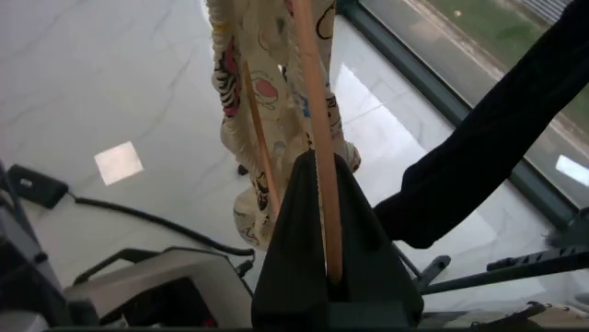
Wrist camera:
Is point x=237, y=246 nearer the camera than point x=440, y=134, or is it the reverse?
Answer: Depth-wise, of point x=237, y=246 and point x=440, y=134, the nearer is point x=237, y=246.
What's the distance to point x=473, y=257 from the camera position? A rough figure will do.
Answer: The depth at point x=473, y=257 is 116 centimetres.
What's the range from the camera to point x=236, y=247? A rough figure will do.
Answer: In camera coordinates, point x=236, y=247 has a depth of 109 centimetres.
